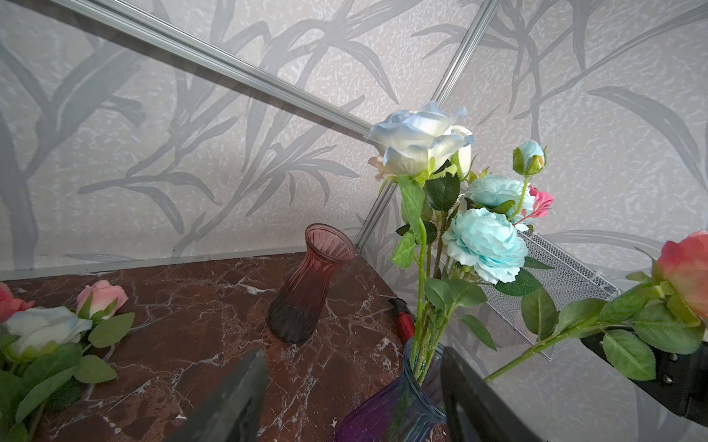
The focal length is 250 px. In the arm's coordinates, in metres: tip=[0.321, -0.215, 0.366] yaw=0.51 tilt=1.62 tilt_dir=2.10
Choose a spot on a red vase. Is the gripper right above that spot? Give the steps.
Red vase: at (296, 307)
Going straight down, the gripper lands: below the image
Error right in the image: about 0.019 m
Error up in the image: about 0.298 m
Image right, in the arm's axes = (cos(yaw), sin(yaw)) = (cos(0.51), sin(0.51)) = (0.873, 0.488)
Image up, in the arm's axes = (-sin(yaw), cos(yaw)) = (-0.488, 0.873)
Move = error right * image right + error up * image up = 0.019 * (0.873, 0.488) + 0.298 * (-0.488, 0.873) = (-0.129, 0.269) m
Goal = tip + move = (0.321, -0.215) + (-0.129, 0.269) = (0.192, 0.054) m
Distance to move = sqrt((-0.129)^2 + 0.269^2) = 0.298 m
Lined up (within 0.02 m)? 0.298 >= 0.02, so no
